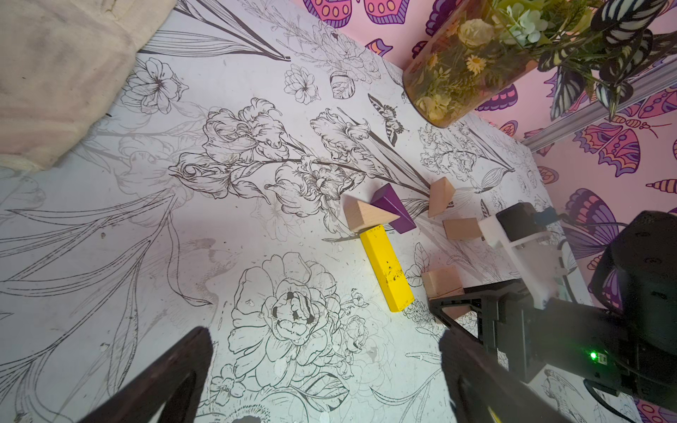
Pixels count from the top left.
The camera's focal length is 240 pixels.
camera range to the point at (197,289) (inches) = 7.4
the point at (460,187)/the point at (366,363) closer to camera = point at (366,363)
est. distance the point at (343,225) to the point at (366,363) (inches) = 5.3
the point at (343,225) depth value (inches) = 11.1
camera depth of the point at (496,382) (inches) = 2.6
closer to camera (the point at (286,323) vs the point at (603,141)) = point at (286,323)
